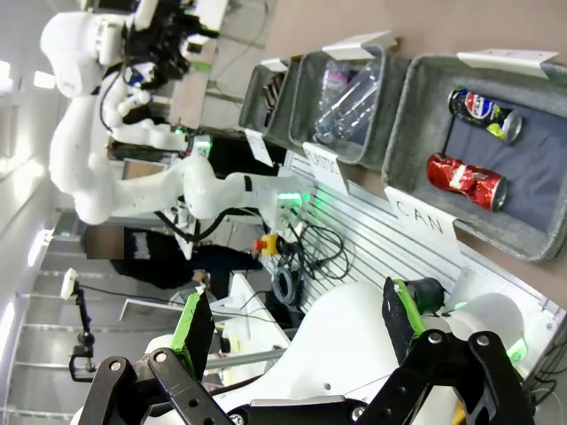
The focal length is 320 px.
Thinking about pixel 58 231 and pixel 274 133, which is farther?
pixel 58 231

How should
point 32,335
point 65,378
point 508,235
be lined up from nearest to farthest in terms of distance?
point 508,235 → point 65,378 → point 32,335

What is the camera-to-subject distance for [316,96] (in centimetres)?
75.4

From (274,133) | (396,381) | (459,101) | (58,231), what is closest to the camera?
(396,381)

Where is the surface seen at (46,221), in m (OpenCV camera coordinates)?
(-4.060, 0.052, 4.504)

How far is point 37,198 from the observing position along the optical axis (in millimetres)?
3854

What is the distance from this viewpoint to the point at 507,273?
0.484 m

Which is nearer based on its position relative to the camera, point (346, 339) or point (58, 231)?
point (346, 339)

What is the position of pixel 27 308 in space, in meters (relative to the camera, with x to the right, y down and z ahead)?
(-2.867, 1.009, 2.716)

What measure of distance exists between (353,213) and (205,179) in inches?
17.62

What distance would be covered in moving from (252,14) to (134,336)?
3412mm

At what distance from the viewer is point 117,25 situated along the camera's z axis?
42.6 cm

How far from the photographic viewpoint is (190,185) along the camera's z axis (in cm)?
94.4

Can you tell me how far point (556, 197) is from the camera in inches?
12.32

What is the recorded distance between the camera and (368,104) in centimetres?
64.6

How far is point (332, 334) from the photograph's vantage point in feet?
1.090

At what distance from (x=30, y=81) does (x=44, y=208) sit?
7.804 feet

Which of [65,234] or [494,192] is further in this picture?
[65,234]

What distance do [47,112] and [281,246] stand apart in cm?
456.8

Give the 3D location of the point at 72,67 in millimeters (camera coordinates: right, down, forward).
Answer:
(-382, -273, 451)

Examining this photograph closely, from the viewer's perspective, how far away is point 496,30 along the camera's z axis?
14.78 inches

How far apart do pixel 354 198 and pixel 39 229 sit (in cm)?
508.5

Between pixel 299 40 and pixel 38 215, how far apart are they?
193.35 inches
